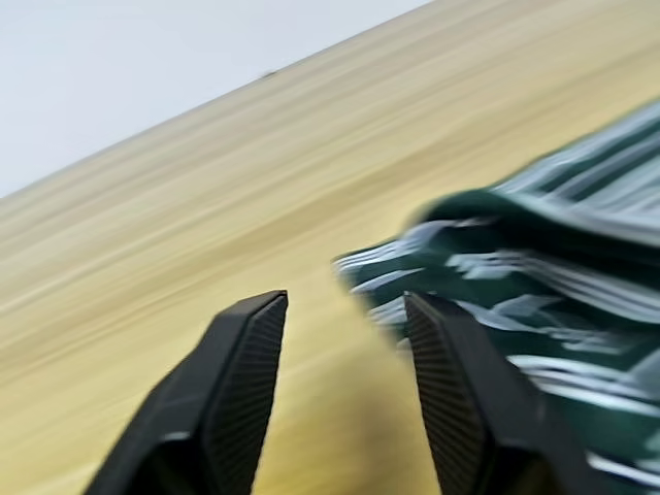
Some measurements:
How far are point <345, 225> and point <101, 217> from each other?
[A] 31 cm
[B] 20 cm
A
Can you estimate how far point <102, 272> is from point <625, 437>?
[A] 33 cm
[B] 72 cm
A
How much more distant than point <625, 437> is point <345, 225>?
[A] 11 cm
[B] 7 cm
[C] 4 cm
A
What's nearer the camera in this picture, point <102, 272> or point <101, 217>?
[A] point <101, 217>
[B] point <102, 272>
B
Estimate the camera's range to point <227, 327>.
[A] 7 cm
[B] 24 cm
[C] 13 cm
A
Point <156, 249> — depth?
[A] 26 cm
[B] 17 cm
A
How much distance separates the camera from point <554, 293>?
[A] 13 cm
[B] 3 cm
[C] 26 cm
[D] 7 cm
A
